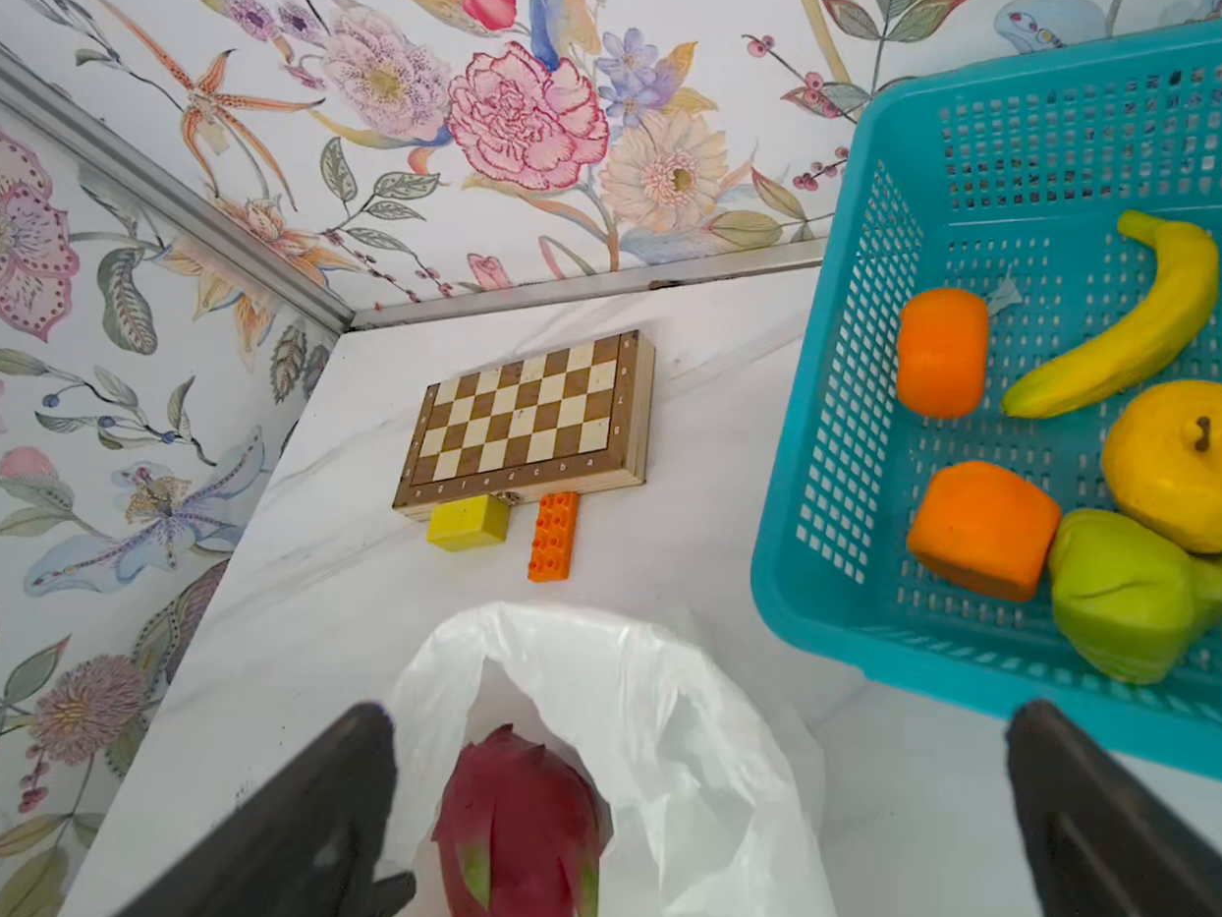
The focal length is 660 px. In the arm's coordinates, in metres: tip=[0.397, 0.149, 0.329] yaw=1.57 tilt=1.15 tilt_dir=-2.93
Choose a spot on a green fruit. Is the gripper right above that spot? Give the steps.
Green fruit: pixel (1139, 598)
Where the gripper would land: (959, 834)
Gap right in the image ~ 0.102 m
Gap up in the image ~ 0.074 m
Image right, in the arm's axes = (cos(yaw), sin(yaw)) = (cos(1.57), sin(1.57)) = (0.001, 1.000)
Image up, in the arm's axes = (-sin(yaw), cos(yaw)) = (-1.000, 0.001)
Move = gap right * image right + gap up * image up = 0.102 * (0.001, 1.000) + 0.074 * (-1.000, 0.001) = (-0.074, 0.102) m
Target = tip + move = (0.397, 0.149) + (-0.074, 0.102) = (0.323, 0.251) m
Distance to move = sqrt((-0.074)**2 + 0.102**2) = 0.126 m
Lined up (within 0.02 m)? 0.126 >= 0.02, so no
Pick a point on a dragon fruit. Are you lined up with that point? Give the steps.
Dragon fruit: pixel (517, 827)
Where the gripper would land: (959, 834)
Gap right in the image ~ -0.216 m
Gap up in the image ~ 0.007 m
Image right, in the arm's axes = (cos(yaw), sin(yaw)) = (cos(1.57), sin(1.57)) = (0.001, 1.000)
Image up, in the arm's axes = (-sin(yaw), cos(yaw)) = (-1.000, 0.001)
Move = gap right * image right + gap up * image up = -0.216 * (0.001, 1.000) + 0.007 * (-1.000, 0.001) = (-0.007, -0.216) m
Target = tip + move = (0.397, 0.149) + (-0.007, -0.216) = (0.390, -0.067) m
Distance to move = sqrt((-0.007)**2 + (-0.216)**2) = 0.216 m
Lined up (within 0.02 m)? 0.216 >= 0.02, so no
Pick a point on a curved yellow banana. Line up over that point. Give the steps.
Curved yellow banana: pixel (1159, 327)
Where the gripper would land: (959, 834)
Gap right in the image ~ 0.164 m
Gap up in the image ~ 0.213 m
Image right, in the arm's axes = (cos(yaw), sin(yaw)) = (cos(1.57), sin(1.57)) = (0.001, 1.000)
Image up, in the arm's axes = (-sin(yaw), cos(yaw)) = (-1.000, 0.001)
Move = gap right * image right + gap up * image up = 0.164 * (0.001, 1.000) + 0.213 * (-1.000, 0.001) = (-0.213, 0.164) m
Target = tip + move = (0.397, 0.149) + (-0.213, 0.164) = (0.184, 0.313) m
Distance to move = sqrt((-0.213)**2 + 0.164**2) = 0.269 m
Already lined up (within 0.02 m)? 0.269 >= 0.02, so no
